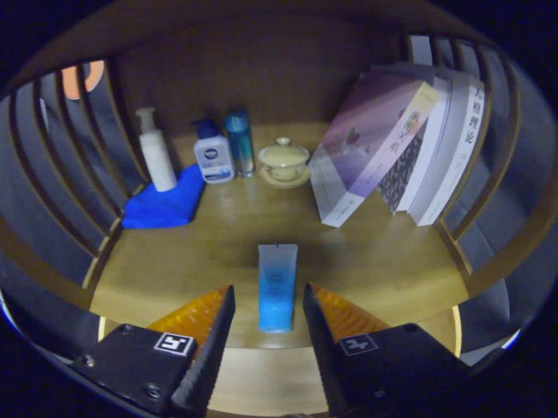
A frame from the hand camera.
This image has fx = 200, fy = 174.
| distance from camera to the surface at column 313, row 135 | 34.3 cm |
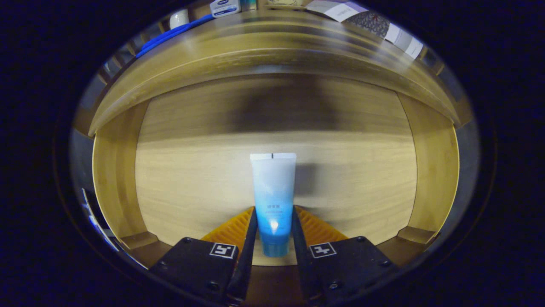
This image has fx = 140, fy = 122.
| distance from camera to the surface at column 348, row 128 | 13.3 cm |
